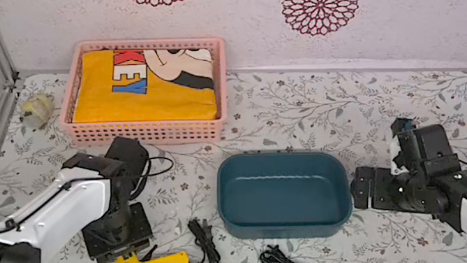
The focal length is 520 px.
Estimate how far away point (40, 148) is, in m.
1.104
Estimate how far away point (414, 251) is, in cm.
95.4
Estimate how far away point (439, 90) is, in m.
1.212
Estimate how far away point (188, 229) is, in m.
0.964
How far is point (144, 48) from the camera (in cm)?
119.2
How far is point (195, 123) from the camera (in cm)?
105.1
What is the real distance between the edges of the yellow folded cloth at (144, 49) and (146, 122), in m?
0.195
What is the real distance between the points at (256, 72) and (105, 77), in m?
0.357
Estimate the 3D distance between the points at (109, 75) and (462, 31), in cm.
81.3
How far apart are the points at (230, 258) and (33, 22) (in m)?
0.683
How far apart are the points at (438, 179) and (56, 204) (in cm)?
46.0
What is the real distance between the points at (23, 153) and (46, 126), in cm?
7.8
